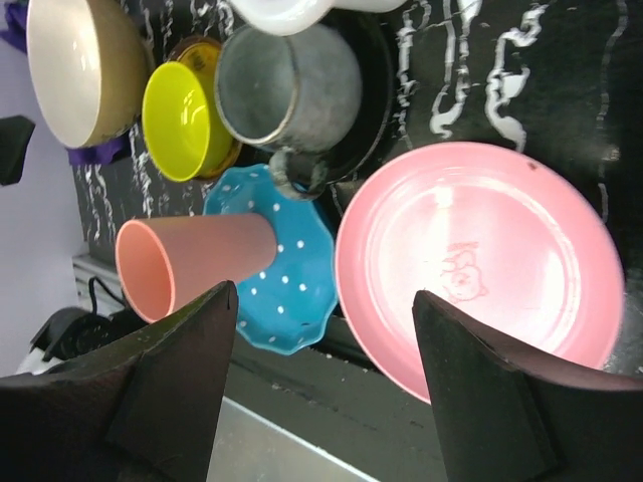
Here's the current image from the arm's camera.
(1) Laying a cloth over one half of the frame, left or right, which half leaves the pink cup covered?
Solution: Left.
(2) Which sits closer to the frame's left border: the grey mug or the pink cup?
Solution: The pink cup.
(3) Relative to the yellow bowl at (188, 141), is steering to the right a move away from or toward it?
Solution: Away from.
